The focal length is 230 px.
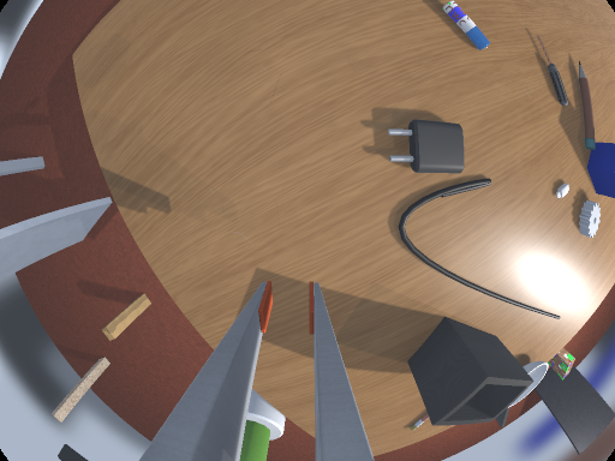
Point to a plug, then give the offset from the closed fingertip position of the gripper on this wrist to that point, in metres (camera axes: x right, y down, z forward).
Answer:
[562,191], offset (0.290, -0.076, 0.020)

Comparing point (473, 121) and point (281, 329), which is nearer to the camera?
point (473, 121)

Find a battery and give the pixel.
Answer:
(466, 25)

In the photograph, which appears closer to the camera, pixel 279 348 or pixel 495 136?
pixel 495 136

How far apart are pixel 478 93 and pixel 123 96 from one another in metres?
0.319

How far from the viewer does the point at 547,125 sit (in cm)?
13.5

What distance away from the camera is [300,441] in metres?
1.661

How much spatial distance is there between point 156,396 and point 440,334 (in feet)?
8.867

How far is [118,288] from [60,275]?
97.3 centimetres

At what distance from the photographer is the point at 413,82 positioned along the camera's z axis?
141 mm

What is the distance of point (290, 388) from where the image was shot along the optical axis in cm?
22.4

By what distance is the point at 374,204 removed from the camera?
0.168m

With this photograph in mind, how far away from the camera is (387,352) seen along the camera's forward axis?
0.205 meters

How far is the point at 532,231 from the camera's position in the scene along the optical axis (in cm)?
16.6

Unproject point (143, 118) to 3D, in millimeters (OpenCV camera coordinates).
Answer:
(-143, -98, 153)

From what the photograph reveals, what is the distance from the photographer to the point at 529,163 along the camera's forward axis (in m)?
0.149

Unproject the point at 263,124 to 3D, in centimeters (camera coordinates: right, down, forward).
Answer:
(-3.2, -7.6, 15.5)

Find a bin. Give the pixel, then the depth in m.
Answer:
(464, 372), 0.134 m

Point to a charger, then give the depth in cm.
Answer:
(433,147), 14.0 cm

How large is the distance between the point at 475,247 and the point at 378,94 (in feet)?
0.504
